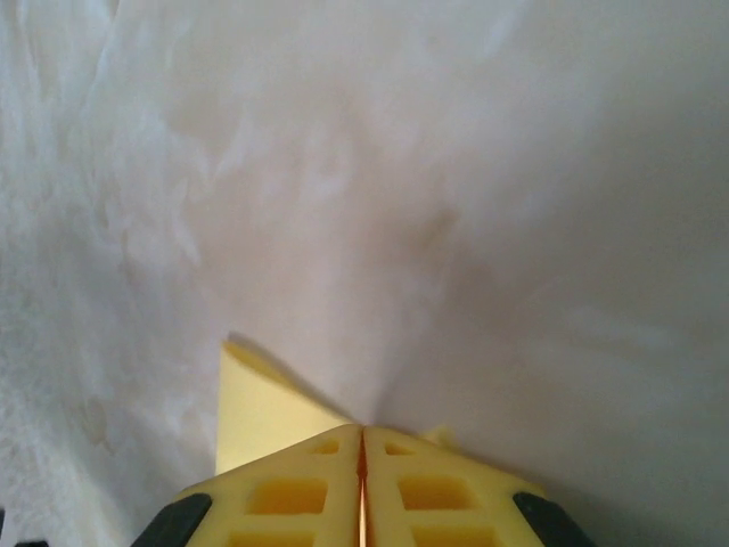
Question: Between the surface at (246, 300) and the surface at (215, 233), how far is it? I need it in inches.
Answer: 0.9

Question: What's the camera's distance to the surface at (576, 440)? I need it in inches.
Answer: 2.6

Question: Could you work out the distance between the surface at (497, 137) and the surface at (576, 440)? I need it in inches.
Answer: 1.9

